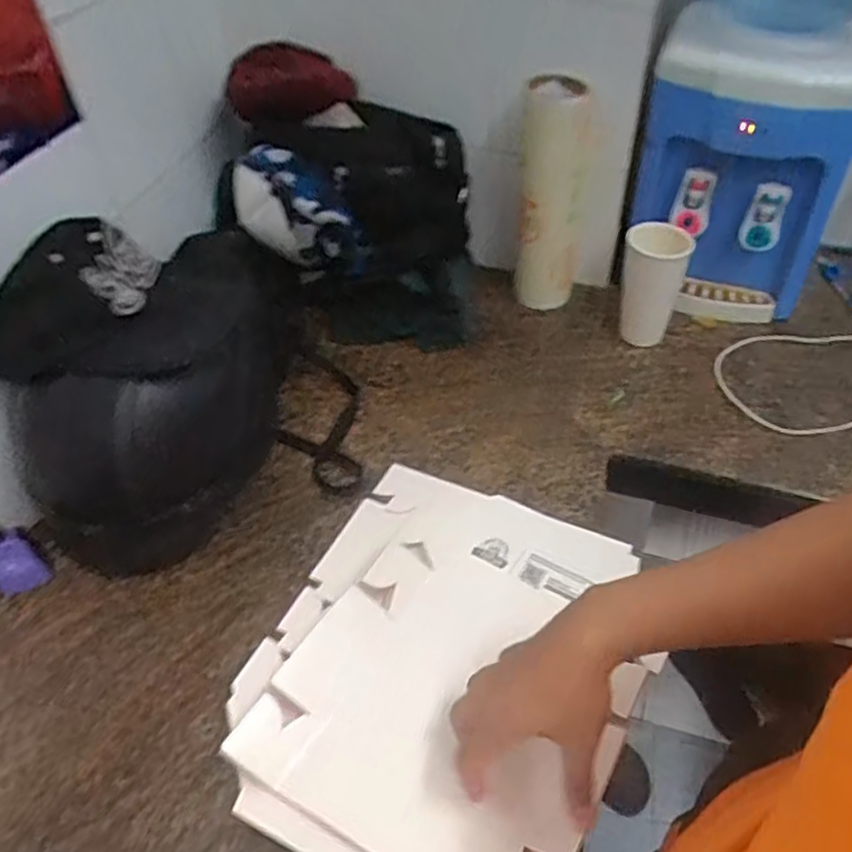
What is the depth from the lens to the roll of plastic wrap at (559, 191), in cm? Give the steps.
Edge pixels: (560, 74), (549, 310)
True size parallel to the image plane ≈ 33.7 cm
Apparent size = √((560 − 549)² + (310 − 74)²) = 236 px
Focal length ≈ 700 px
Distance from the camera = focal length × true size / apparent size = 700 × 33.7 / 236 = 100.0 cm
